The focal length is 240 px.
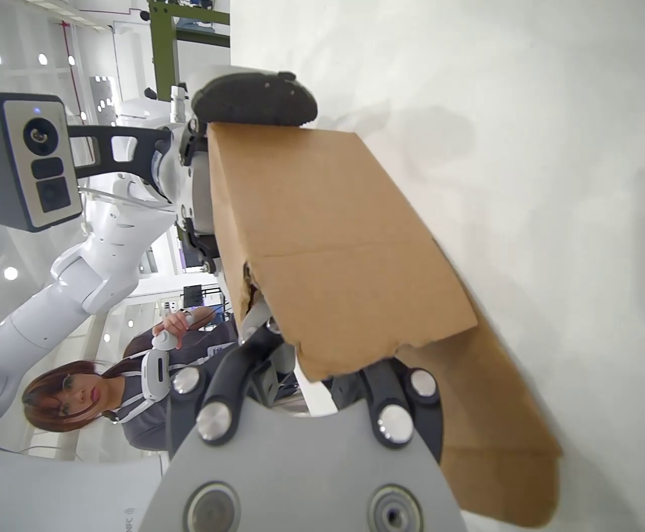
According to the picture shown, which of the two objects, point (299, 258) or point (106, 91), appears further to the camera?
point (106, 91)

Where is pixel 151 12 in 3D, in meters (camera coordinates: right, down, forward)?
(-0.419, -0.610, 0.559)

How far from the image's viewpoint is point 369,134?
130mm

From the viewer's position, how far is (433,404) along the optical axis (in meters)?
0.061

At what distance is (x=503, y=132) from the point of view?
0.070 meters

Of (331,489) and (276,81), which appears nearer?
(331,489)

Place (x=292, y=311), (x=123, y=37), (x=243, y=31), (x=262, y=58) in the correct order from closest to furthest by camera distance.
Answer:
(x=292, y=311) → (x=262, y=58) → (x=243, y=31) → (x=123, y=37)

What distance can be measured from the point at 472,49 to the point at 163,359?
932 mm

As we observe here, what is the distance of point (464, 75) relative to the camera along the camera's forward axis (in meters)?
0.078

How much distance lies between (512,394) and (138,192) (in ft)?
1.126

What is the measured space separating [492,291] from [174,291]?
21.318 feet

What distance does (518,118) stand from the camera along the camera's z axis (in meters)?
0.066

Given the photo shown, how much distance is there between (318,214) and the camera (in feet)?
0.300

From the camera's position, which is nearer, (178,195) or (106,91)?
(178,195)

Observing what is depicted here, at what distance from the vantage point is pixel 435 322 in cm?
7.9

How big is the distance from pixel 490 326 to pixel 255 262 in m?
0.084

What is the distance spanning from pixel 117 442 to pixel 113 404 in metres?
5.025

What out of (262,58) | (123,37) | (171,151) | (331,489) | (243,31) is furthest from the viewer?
(123,37)

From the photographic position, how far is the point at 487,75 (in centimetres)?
7.1

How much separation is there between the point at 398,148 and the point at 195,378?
121mm

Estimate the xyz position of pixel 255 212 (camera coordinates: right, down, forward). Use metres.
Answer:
(-0.021, -0.013, 0.084)

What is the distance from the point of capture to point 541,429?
6.6cm

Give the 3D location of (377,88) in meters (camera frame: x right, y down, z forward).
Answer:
(0.032, -0.082, 0.119)
